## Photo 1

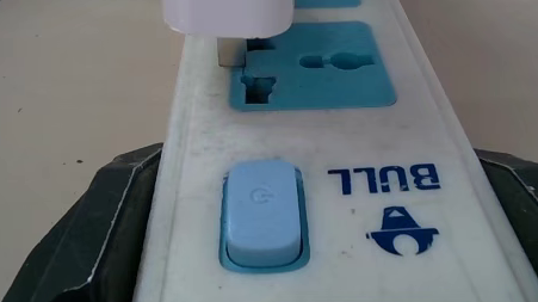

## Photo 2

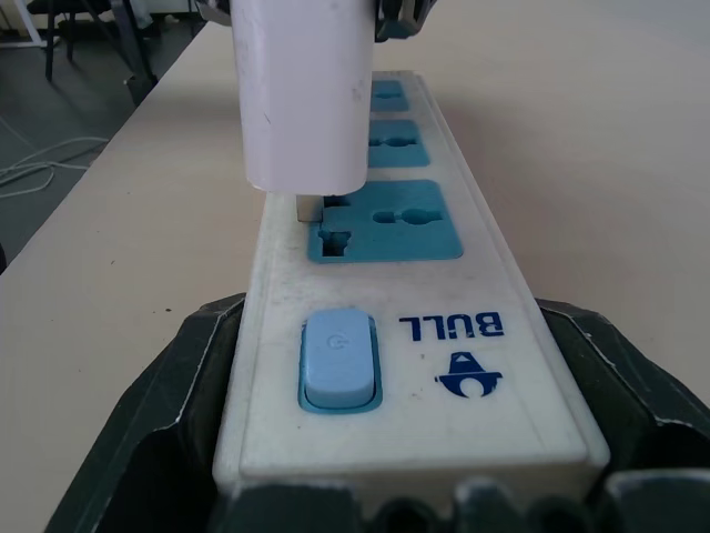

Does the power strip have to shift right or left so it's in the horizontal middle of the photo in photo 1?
Left

